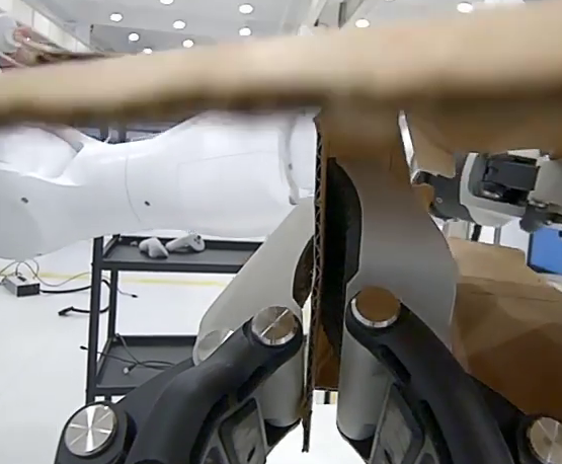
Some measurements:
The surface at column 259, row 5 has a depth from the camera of 5.41 m.
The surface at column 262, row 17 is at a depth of 5.50 m.
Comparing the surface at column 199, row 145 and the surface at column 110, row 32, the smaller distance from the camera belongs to the surface at column 199, row 145.
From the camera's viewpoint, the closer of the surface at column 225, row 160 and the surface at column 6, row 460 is the surface at column 225, row 160.
